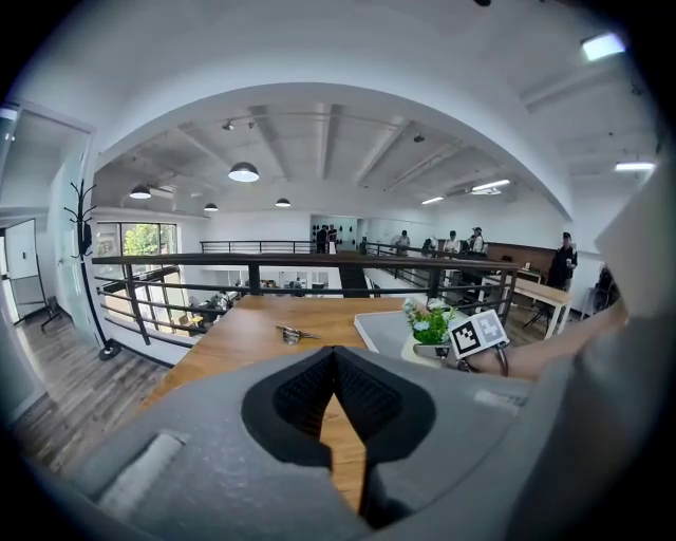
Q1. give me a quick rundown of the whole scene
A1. Fisheye view from a gripper over a wooden table on the upper level of a bright, white-walled workspace. A small plant, a light tray and a small metallic item are on the table, with an arm reaching in from the right. Beyond the dark railing there's a lower floor, and several people are standing in the background.

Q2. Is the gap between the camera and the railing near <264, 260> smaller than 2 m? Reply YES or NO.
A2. YES

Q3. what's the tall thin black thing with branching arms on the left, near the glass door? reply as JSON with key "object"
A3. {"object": "coat rack"}

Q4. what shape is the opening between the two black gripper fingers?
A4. It's a narrow, pointed opening, roughly like a diamond.

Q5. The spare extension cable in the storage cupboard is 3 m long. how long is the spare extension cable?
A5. The spare extension cable is 3 m long.

